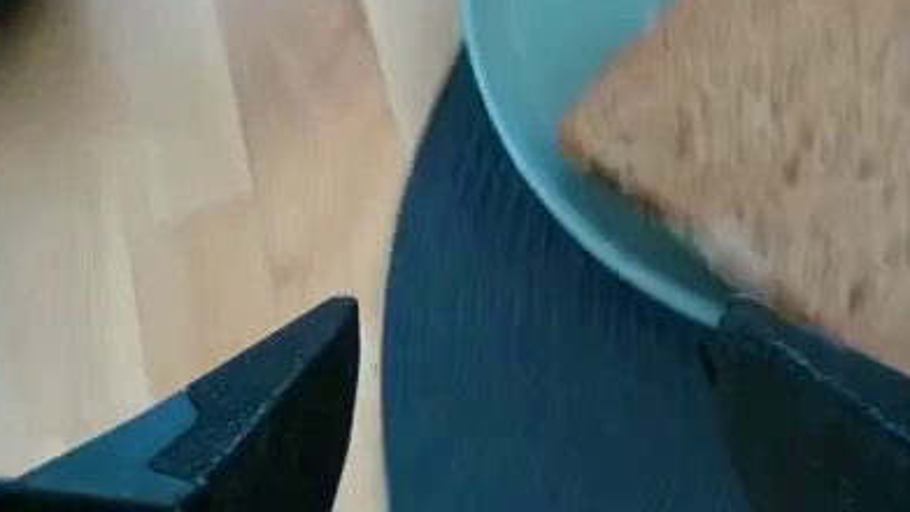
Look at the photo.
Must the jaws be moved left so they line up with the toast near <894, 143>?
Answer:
no
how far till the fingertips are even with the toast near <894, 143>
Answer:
about 1.9 inches
